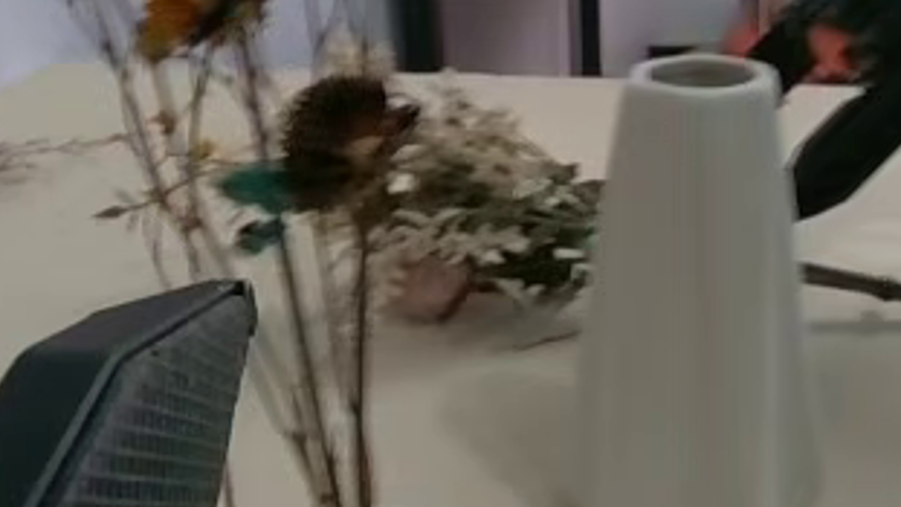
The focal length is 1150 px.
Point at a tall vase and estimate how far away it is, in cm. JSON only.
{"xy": [696, 479], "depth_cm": 32.0}
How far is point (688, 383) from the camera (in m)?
0.31
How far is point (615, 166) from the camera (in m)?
0.32
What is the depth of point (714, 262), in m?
0.30
